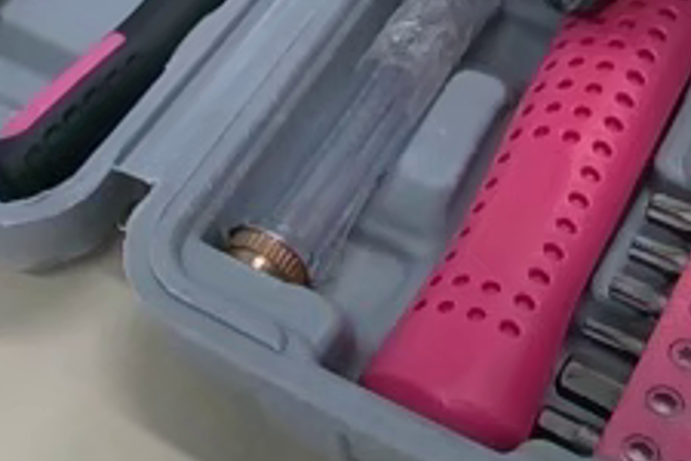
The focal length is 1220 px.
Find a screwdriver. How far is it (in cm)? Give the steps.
Pixel: (449, 4)
Edges: (374, 42), (438, 89)
Apparent span = √((438 - 374)² + (89 - 42)²) = 79 px
Actual span ≈ 1.3 cm
Depth = focal length × actual span / apparent span = 1220 × 1.3 / 79 = 20.1 cm
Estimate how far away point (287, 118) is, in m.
0.189
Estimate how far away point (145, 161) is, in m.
0.184
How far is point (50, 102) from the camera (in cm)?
19.4
